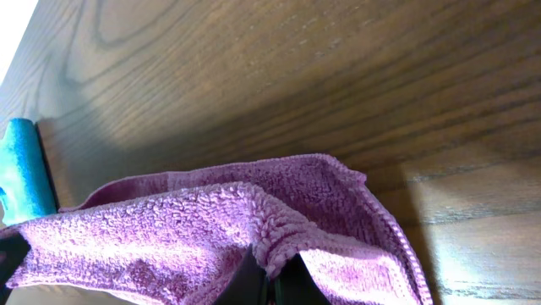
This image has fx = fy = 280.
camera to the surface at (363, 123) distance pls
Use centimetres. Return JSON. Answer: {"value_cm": 12.0}
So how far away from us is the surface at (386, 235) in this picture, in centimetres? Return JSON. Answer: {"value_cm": 11.4}
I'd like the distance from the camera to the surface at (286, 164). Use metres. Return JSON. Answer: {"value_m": 0.139}
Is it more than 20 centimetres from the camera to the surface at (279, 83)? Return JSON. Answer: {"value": false}
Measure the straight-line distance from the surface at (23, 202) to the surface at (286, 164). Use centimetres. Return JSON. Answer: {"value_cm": 40.9}
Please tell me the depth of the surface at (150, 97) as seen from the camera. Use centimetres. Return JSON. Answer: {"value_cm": 20.8}
